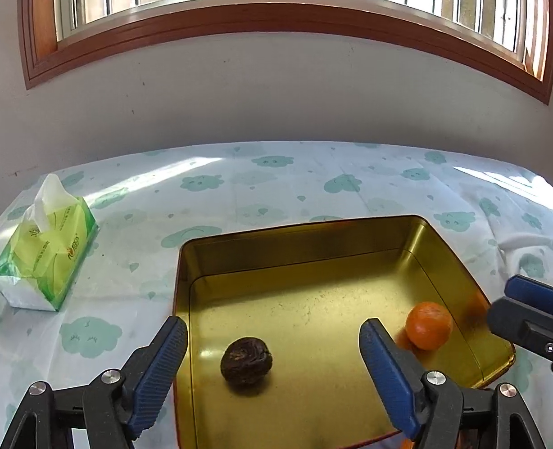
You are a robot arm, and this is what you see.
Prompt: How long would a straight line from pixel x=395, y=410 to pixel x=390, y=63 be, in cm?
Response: I get 65cm.

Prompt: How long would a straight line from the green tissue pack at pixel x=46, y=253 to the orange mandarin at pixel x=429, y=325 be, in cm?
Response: I get 35cm.

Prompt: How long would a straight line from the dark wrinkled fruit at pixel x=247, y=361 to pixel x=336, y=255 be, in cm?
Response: I get 14cm.

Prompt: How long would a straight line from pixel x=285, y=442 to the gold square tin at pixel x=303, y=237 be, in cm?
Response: I get 17cm.

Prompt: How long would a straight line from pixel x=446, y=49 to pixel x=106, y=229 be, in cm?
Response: I get 77cm.

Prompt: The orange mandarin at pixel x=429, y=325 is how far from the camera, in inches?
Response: The camera is 7in from the orange mandarin at pixel x=429, y=325.

